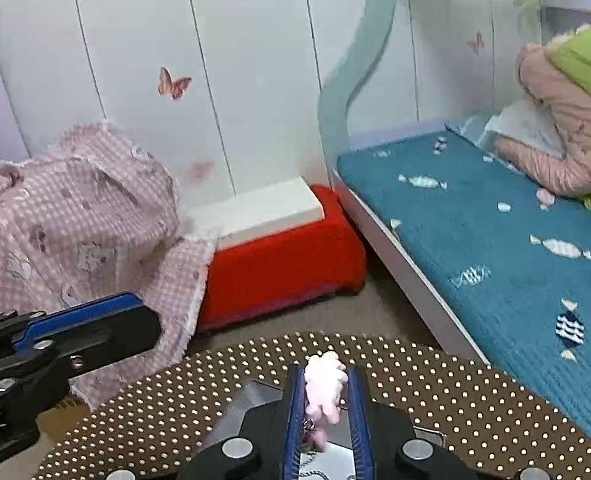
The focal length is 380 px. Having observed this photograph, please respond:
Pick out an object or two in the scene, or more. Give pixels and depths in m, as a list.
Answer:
- pink charm [327, 383]: 0.122 m

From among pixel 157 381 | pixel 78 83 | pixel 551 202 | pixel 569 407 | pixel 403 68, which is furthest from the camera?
pixel 403 68

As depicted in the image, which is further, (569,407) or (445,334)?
(445,334)

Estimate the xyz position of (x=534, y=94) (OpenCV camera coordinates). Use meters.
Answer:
(0.792, -0.522, 1.048)

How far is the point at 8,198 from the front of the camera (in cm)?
72.1

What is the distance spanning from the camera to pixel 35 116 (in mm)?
1138

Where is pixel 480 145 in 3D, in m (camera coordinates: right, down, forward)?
(0.717, -0.391, 1.350)

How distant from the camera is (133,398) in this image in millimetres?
345

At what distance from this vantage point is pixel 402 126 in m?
1.495

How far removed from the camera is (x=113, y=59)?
1143mm

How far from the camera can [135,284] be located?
42.30 inches

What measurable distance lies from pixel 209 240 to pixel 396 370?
100.0cm

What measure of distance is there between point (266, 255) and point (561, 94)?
3.572ft

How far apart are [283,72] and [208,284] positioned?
2.620 ft

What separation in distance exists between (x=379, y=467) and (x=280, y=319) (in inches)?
53.49

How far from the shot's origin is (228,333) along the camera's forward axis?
1.398 m

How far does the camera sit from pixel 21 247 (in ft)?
2.058
